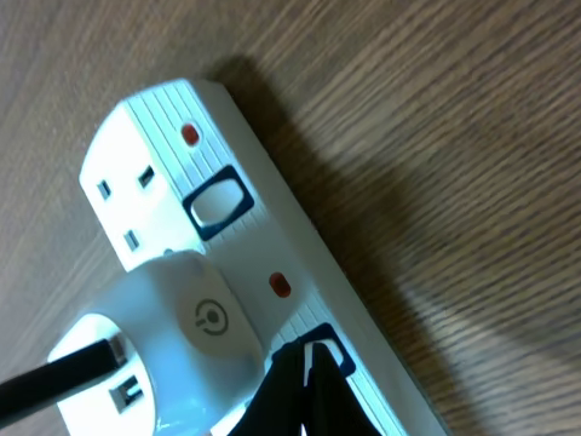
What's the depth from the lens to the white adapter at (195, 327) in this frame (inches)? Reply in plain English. The white adapter at (195, 327) lies at roughly 4 in from the camera.
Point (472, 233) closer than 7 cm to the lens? no
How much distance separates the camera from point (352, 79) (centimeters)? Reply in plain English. Point (352, 79) appears at a camera distance of 11 cm.
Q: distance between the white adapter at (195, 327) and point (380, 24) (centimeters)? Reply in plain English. Between the white adapter at (195, 327) and point (380, 24), the distance is 9 cm.
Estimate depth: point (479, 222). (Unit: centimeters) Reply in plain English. Point (479, 222) appears at a camera distance of 10 cm.
